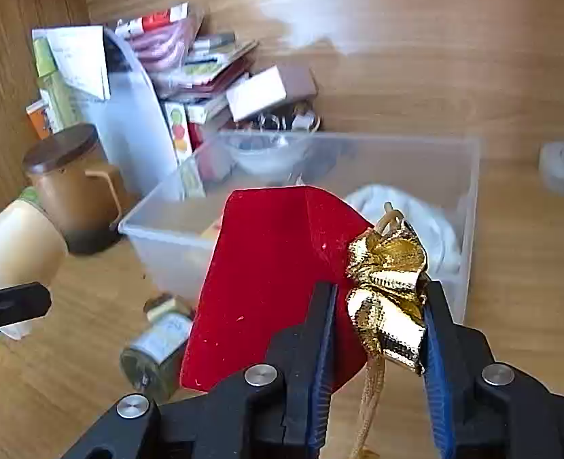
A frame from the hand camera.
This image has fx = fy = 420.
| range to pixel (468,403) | 6.7 centimetres |
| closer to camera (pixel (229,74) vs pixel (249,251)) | pixel (249,251) |
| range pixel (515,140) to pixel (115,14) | 55.8 centimetres |
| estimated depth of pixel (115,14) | 51.8 centimetres |
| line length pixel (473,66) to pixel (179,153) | 32.7 centimetres |
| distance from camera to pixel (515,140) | 39.4 centimetres |
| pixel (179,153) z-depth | 44.9 centimetres |
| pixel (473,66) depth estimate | 37.0 centimetres |
